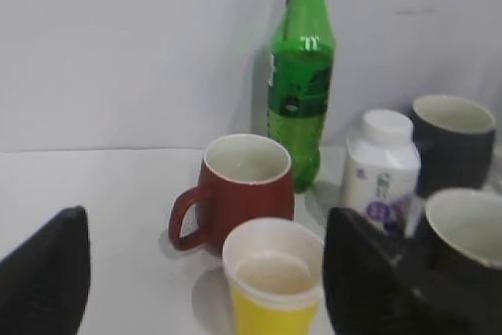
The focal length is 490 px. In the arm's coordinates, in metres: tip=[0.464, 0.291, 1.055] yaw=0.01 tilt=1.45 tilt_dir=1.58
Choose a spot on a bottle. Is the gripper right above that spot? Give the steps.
Bottle: at (304, 44)
Where the gripper would land: below the picture
Error right in the picture ≈ 0.102 m
Error up in the picture ≈ 0.345 m
Picture right, in the arm's axes = (cos(yaw), sin(yaw)) = (cos(0.01), sin(0.01)) = (1.000, 0.010)
Picture up, in the arm's axes = (-sin(yaw), cos(yaw)) = (-0.010, 1.000)
Move = error right × picture right + error up × picture up = 0.102 × (1.000, 0.010) + 0.345 × (-0.010, 1.000) = (0.099, 0.346) m
Target = tip + move = (0.464, 0.291) + (0.099, 0.346) = (0.563, 0.637) m
Length of the move = √(0.099² + 0.346²) = 0.360 m
Lined up (within 0.02 m)? 0.360 ≥ 0.02, so no
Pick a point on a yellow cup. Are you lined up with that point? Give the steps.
Yellow cup: at (270, 256)
Where the gripper would land: below the picture
Error right in the picture ≈ 0.061 m
Error up in the picture ≈ 0.180 m
Picture right, in the arm's axes = (cos(yaw), sin(yaw)) = (cos(0.01), sin(0.01)) = (1.000, 0.010)
Picture up, in the arm's axes = (-sin(yaw), cos(yaw)) = (-0.010, 1.000)
Move = error right × picture right + error up × picture up = 0.061 × (1.000, 0.010) + 0.180 × (-0.010, 1.000) = (0.059, 0.181) m
Target = tip + move = (0.464, 0.291) + (0.059, 0.181) = (0.523, 0.472) m
Length of the move = √(0.059² + 0.181²) = 0.190 m
Lined up (within 0.02 m)? 0.190 ≥ 0.02, so no
